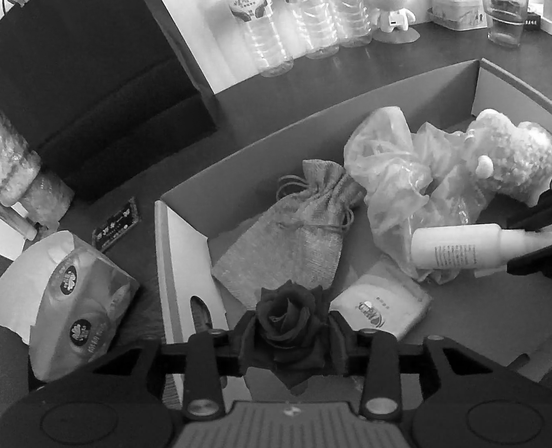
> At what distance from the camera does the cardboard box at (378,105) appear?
0.233 metres
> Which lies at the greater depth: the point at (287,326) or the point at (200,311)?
the point at (200,311)
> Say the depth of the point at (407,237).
0.184 metres
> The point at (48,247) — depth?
0.219 metres
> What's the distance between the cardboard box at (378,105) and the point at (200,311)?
0.215 metres
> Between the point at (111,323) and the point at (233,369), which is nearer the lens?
the point at (233,369)
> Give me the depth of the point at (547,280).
0.156 metres
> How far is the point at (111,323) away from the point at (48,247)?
0.094 metres
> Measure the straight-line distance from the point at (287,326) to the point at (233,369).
0.045 metres
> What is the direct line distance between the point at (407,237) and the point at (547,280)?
0.123 metres
